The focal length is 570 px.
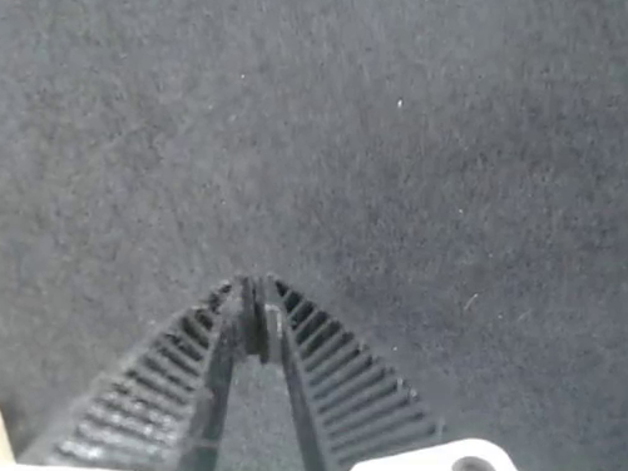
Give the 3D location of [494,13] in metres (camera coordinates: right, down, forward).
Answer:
(0.044, -0.055, 0.139)

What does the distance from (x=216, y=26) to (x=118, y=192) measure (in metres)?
0.050

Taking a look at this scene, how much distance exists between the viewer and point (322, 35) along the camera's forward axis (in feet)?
0.467

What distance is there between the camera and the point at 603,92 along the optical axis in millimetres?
139

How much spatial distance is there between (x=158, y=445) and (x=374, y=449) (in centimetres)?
3.2

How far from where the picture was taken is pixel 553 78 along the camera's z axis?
0.457ft

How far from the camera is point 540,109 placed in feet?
0.458

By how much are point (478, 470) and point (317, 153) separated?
0.085m

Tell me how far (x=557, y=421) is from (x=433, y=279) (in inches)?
1.79

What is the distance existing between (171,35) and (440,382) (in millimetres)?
112

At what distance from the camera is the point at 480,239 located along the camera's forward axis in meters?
0.142

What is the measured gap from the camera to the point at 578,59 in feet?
0.455

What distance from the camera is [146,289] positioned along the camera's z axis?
0.149 m

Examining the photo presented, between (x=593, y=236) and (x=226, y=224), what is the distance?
91 mm

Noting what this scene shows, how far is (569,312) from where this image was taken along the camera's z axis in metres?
0.142

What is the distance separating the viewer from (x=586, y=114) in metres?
0.139

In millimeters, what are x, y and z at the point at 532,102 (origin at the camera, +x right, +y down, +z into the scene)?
(53, -33, 140)

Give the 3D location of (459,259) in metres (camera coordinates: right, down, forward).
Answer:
(0.036, 0.006, 0.143)
